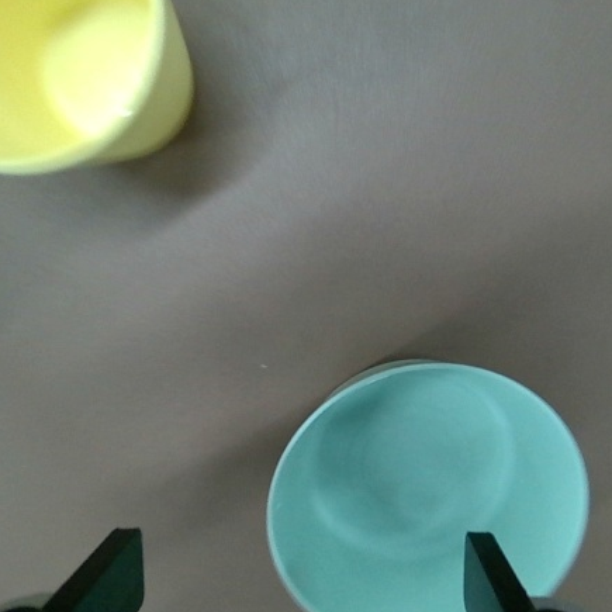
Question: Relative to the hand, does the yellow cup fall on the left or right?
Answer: Left!

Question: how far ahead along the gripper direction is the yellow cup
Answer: About 2.1 cm, forward only.

